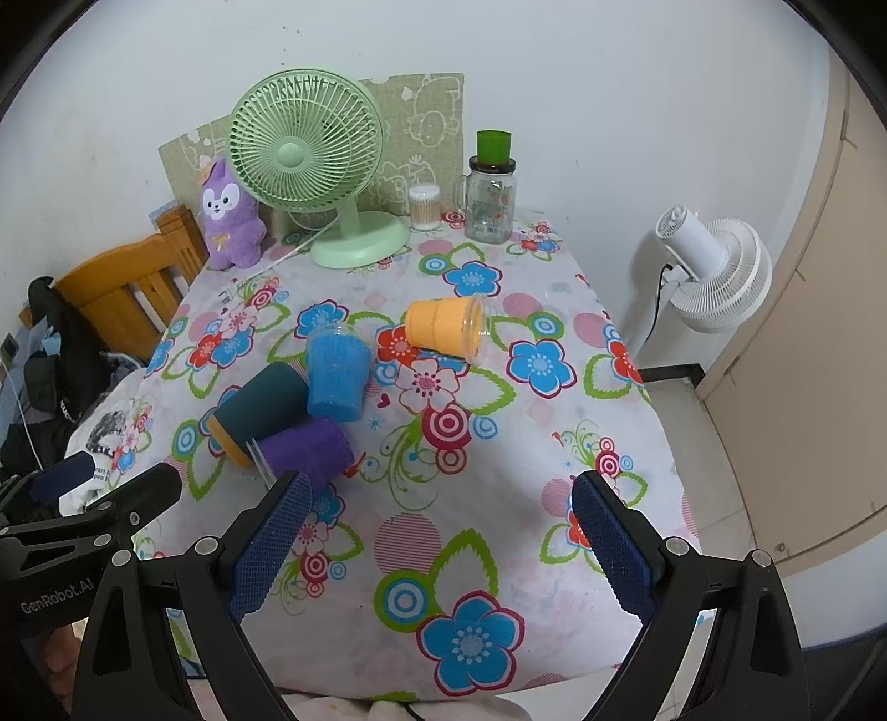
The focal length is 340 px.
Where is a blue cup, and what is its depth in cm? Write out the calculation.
Pixel: (340, 356)
Opposite edges: (308, 372), (369, 373)
Size in pixels = √((369 - 308)² + (373 - 372)²) = 61 px
Real size ≈ 6.1 cm
Distance = focal length · real size / size in pixels = 340 · 6.1 / 61 = 34.0 cm
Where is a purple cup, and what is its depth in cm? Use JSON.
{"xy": [315, 449], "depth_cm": 26.8}
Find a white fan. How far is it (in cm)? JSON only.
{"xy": [719, 281], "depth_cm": 50.4}
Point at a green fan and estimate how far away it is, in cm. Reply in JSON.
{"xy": [306, 141], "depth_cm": 30.7}
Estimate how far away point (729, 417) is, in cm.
99.2
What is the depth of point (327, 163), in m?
0.338
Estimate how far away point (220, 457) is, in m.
0.319
